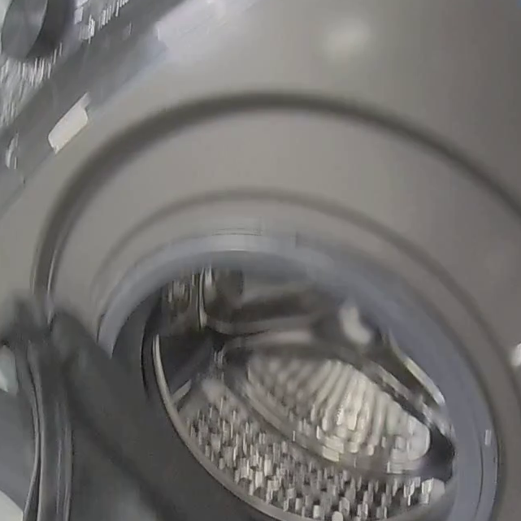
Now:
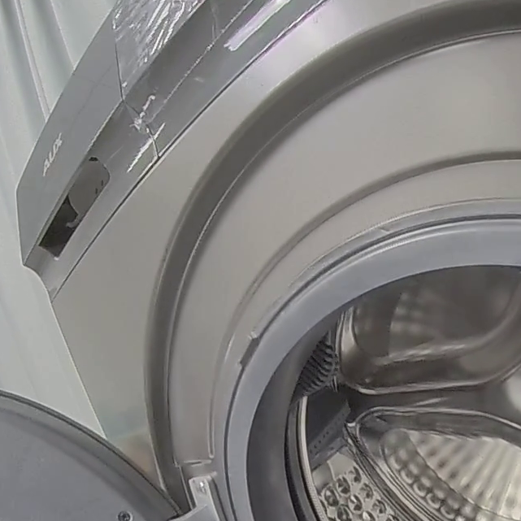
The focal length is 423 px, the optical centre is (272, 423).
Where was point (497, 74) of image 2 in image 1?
[225, 143]
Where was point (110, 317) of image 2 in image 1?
[1, 295]
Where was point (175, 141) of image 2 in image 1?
[35, 173]
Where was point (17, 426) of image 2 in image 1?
out of view
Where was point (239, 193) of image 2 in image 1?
[82, 210]
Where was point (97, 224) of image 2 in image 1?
out of view
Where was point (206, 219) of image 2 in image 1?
[62, 227]
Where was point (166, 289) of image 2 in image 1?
[40, 275]
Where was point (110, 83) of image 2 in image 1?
out of view
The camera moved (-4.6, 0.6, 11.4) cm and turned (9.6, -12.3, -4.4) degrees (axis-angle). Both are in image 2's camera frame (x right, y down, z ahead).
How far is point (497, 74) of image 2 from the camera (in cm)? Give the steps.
Same point in image 1: (225, 143)
Lens distortion: too large to triangulate
Depth ≈ 10.8 cm
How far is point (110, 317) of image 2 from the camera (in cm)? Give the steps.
Same point in image 1: (1, 295)
Lens distortion: too large to triangulate
Depth ≈ 29.7 cm
